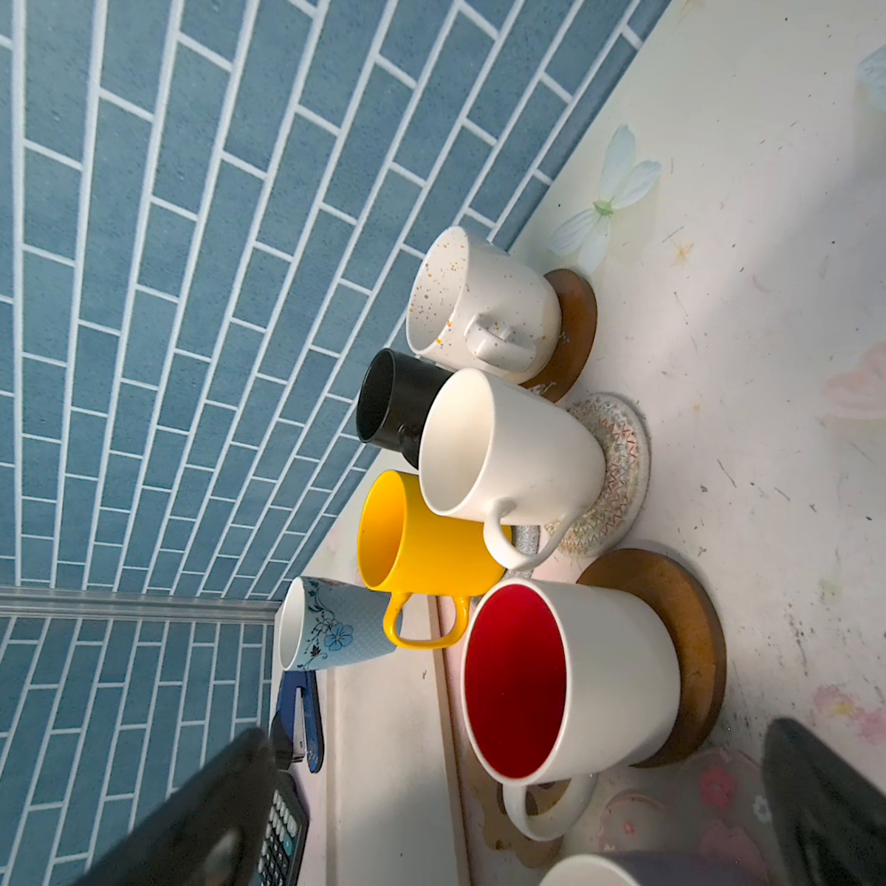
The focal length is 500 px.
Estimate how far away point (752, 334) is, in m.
0.274
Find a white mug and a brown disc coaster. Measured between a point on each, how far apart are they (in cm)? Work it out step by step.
White mug: at (512, 459), depth ≈ 26.8 cm
Brown disc coaster: at (630, 570), depth ≈ 29.4 cm
Difference in the image plane ≈ 9.2 cm
Depth difference = 29.4 - 26.8 = 2.6 cm
Total distance = sqrt(difference in the image plane^2 + depth difference^2) = sqrt(9.2^2 + 2.6^2) = 9.6 cm
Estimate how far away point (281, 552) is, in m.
0.892
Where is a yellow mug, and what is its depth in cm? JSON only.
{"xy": [423, 551], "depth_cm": 34.0}
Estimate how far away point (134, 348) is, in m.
0.534
